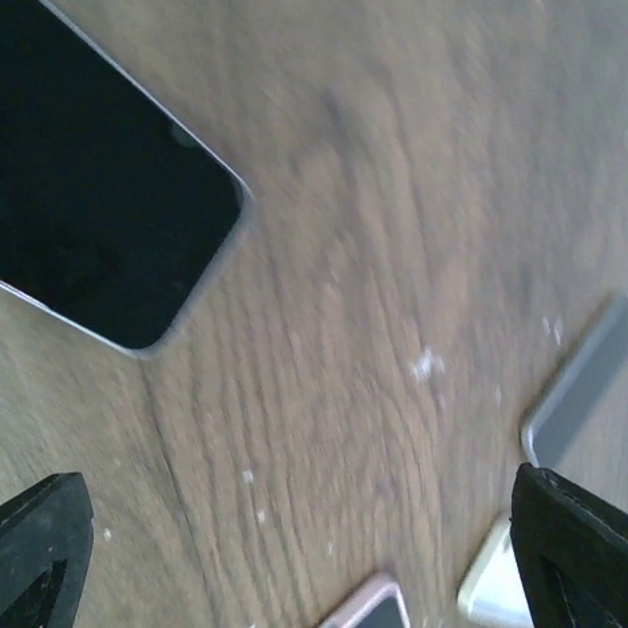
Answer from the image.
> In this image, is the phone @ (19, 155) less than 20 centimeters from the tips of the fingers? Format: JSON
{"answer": true}
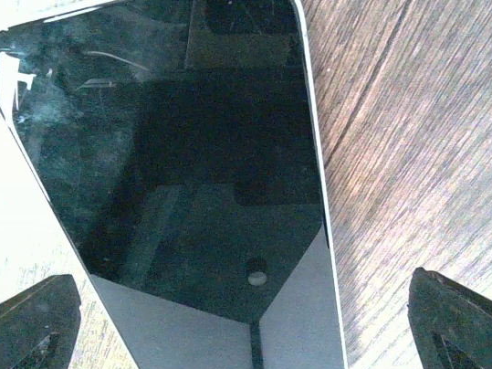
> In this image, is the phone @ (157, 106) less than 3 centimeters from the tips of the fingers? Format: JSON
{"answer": false}
